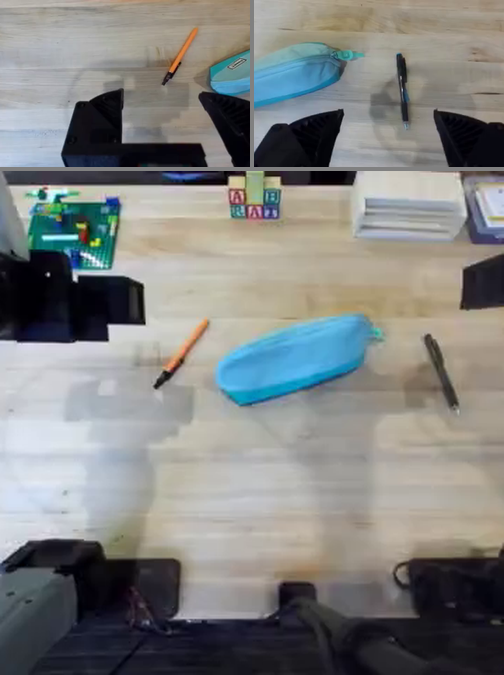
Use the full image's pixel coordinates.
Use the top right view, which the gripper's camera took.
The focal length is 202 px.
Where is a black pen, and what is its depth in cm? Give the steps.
Position in the image: (402, 90)
Edge pixels: (400, 53), (406, 128)
Apparent size = sqrt((406 - 400)^2 + (128 - 53)^2) = 75 px
Physical size: about 14.5 cm
Distance = focal length * physical size / apparent size = 202 * 14.5 / 75 = 39.1 cm
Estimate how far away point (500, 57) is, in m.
0.376
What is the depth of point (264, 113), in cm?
41.1
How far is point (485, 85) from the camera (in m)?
0.381
